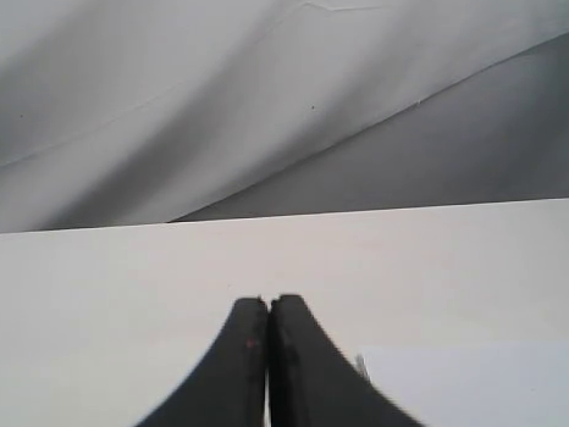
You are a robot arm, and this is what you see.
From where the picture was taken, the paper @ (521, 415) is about 42 cm away.
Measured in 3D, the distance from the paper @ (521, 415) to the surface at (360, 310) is 16 cm.
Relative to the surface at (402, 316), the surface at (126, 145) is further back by 37 cm.
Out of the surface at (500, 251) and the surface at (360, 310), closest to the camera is the surface at (360, 310).
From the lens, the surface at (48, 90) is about 84 cm away.
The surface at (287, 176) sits 99 cm from the camera.
